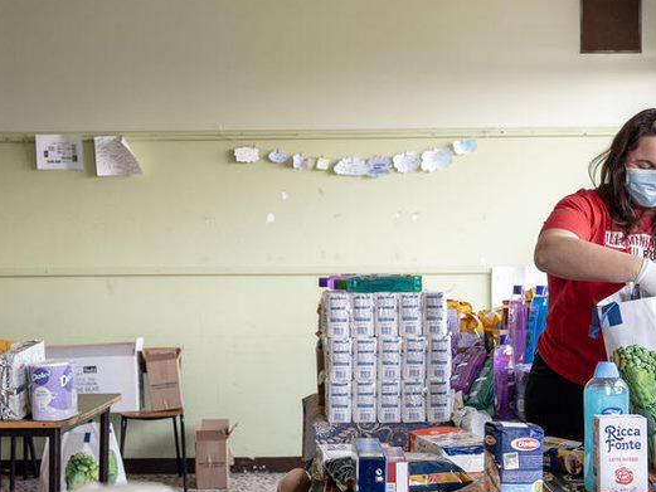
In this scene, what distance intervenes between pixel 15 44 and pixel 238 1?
1.39m

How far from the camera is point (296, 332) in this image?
5.12 meters

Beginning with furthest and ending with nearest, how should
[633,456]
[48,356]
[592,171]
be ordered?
[48,356]
[592,171]
[633,456]

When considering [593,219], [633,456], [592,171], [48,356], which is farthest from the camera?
[48,356]

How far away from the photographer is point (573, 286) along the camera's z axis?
210 centimetres

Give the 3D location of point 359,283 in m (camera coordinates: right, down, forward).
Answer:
(0.10, 0.12, 2.49)

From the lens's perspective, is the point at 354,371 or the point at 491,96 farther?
the point at 491,96

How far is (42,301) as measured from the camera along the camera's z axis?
515 centimetres

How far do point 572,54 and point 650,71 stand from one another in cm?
49

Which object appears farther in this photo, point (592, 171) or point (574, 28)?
point (574, 28)

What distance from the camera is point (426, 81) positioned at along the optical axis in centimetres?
514

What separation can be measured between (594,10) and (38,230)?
3.67 m

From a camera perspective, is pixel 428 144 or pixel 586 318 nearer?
pixel 586 318

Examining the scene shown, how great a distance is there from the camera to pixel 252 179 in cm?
514

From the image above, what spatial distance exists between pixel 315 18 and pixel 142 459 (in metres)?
2.94

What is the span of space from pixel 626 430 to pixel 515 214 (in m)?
3.66

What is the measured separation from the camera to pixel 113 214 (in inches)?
203

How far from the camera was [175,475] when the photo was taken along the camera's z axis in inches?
201

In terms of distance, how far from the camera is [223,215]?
514 centimetres

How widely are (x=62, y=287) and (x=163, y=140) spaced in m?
1.10

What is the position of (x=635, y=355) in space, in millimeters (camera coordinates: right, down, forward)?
(614, 220, 1636)

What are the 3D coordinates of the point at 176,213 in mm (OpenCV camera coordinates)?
(-927, -196, 5148)

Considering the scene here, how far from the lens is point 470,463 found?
5.80 feet
